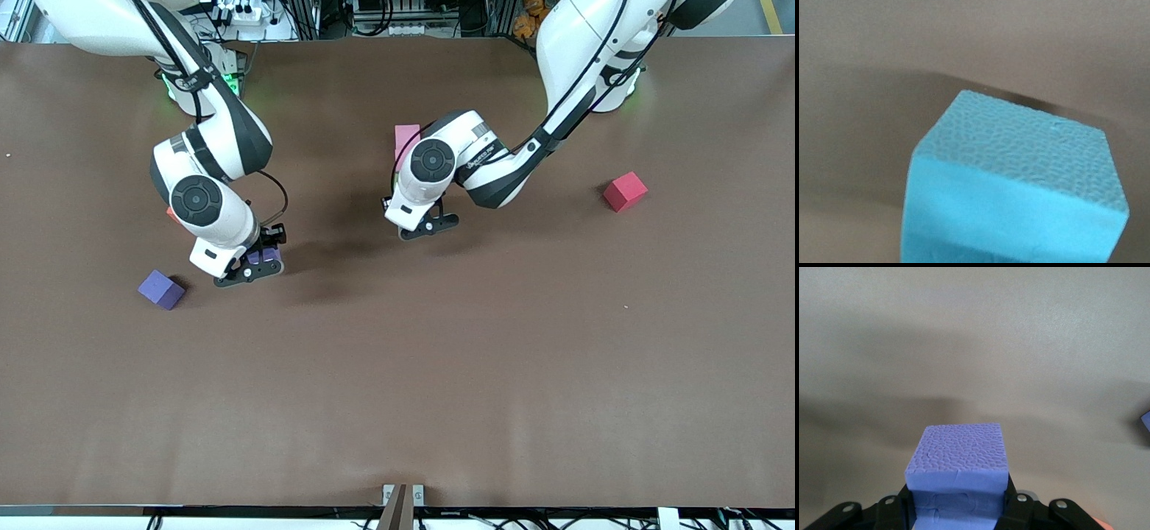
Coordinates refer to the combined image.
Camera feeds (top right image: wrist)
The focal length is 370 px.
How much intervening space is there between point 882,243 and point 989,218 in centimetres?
14.5

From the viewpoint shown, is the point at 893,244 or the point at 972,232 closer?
the point at 972,232

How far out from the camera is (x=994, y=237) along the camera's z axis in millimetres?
100

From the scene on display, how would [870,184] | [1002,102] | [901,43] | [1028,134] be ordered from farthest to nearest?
[870,184] → [901,43] → [1002,102] → [1028,134]

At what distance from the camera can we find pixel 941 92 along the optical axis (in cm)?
17.8

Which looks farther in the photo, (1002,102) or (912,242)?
(1002,102)

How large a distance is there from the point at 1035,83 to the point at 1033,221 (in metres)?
0.088

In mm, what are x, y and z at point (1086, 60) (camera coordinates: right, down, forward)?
(51, -32, 163)

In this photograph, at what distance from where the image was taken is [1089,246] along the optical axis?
0.316 feet

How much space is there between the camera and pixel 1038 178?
0.097 metres

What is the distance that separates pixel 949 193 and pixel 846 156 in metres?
0.119

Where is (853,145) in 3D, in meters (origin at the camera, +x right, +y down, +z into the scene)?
(-0.061, 0.007, 0.197)

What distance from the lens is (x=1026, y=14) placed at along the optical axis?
157 millimetres

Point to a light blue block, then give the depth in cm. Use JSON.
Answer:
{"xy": [1013, 220], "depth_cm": 9.7}

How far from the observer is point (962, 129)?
11.6cm

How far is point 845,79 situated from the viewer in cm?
18.2

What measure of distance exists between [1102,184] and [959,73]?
3.64 inches

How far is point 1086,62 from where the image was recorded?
0.163m
